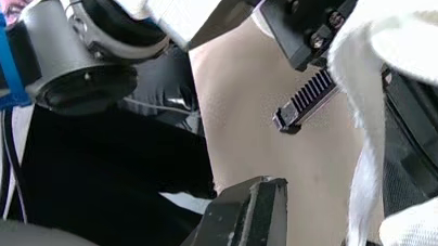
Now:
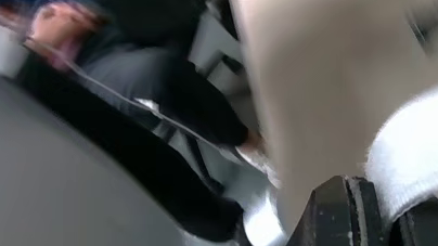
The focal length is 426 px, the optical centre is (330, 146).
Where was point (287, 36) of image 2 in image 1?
[232, 75]
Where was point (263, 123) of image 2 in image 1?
[218, 167]
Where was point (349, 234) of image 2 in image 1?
on the gripper
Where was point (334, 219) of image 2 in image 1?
on the gripper
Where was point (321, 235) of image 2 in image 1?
on the gripper
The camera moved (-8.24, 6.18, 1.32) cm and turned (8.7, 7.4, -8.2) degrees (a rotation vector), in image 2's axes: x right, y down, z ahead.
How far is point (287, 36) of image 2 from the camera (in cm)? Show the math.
In image 1: (232, 75)
Lens distortion: small
Without the rotation = (232, 75) rotated by (-8.7, -7.4, 8.2) degrees = (181, 121)
Disparity in x = 181 - 287 = -106 px
Pixels from centre = 181 - 330 = -149 px
Depth = (focal length * move right - pixels from centre * move ahead) / disparity = (426 * (-8.24) - (-149) * 1.32) / (-106) = (-3510.24 - (-196.68)) / (-106) = -3313.56 / (-106) = 31.3 cm
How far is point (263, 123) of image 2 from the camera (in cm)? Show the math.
In image 1: (218, 167)
Lens distortion: small
Without the rotation = (218, 167) rotated by (-8.7, -7.4, 8.2) degrees = (148, 214)
Disparity in x = 148 - 263 = -115 px
Pixels from centre = 148 - 330 = -182 px
Depth = (focal length * move right - pixels from centre * move ahead) / disparity = (426 * (-8.24) - (-182) * 1.32) / (-115) = (-3510.24 - (-240.24)) / (-115) = -3270 / (-115) = 28.4 cm
